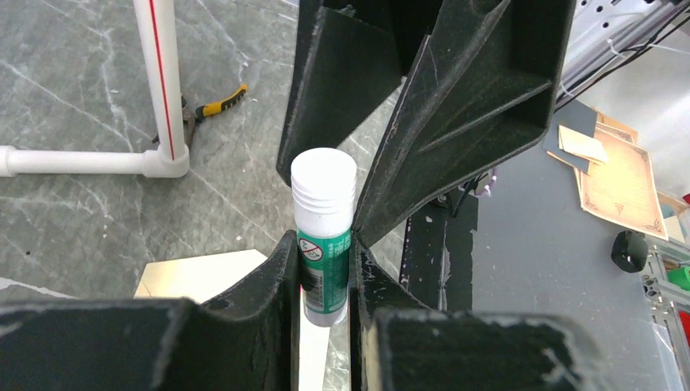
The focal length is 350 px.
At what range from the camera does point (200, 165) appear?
0.466m

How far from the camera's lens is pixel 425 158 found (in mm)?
114

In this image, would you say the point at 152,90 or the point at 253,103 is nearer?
the point at 152,90

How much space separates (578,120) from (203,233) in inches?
33.59

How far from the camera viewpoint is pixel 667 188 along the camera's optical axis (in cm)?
124.2

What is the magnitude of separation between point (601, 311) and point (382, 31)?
675mm

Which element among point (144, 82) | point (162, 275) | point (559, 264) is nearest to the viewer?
point (162, 275)

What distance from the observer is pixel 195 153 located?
0.471 metres

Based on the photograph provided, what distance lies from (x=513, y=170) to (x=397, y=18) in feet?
2.025

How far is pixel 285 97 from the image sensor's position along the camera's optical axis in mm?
570

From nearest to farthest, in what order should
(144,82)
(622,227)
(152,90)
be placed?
(152,90) < (144,82) < (622,227)

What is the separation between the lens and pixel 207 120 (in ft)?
1.640

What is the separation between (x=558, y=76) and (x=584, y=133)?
853 mm

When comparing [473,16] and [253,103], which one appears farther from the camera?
[253,103]

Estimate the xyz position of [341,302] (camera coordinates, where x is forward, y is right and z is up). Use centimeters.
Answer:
(7.8, -0.1, -2.3)

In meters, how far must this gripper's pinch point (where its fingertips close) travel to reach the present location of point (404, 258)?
0.380

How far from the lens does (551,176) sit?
0.717 meters

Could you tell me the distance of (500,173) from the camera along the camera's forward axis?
663 mm

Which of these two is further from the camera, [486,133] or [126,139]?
[126,139]

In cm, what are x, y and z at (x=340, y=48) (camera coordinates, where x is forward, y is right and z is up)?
(13.6, -0.1, 5.8)

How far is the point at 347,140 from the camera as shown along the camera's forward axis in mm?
574

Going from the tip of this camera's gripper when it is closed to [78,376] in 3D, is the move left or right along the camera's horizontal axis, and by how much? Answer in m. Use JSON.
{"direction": "left", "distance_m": 0.017}

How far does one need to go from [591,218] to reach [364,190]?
0.768 meters

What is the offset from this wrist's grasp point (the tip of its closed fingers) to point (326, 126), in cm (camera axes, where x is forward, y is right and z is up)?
(-0.2, -0.1, 4.7)

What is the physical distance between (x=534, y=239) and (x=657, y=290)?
0.279m

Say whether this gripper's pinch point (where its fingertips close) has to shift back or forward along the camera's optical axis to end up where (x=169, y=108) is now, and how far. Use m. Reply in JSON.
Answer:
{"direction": "forward", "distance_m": 0.179}

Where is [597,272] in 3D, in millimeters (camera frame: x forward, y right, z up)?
(638, 465, -137)
